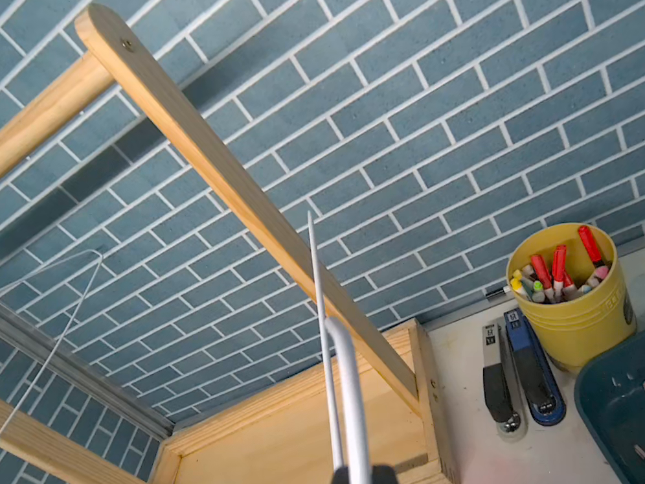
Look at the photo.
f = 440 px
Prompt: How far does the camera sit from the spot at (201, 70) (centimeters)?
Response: 56.2 cm

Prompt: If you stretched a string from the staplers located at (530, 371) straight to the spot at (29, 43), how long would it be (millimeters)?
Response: 716 mm

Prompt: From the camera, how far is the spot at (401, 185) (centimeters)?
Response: 62.5 cm

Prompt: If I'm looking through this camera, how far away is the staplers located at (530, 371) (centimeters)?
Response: 51.7 cm

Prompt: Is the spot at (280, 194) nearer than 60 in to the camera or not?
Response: Yep

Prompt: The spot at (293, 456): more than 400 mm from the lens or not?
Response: Yep

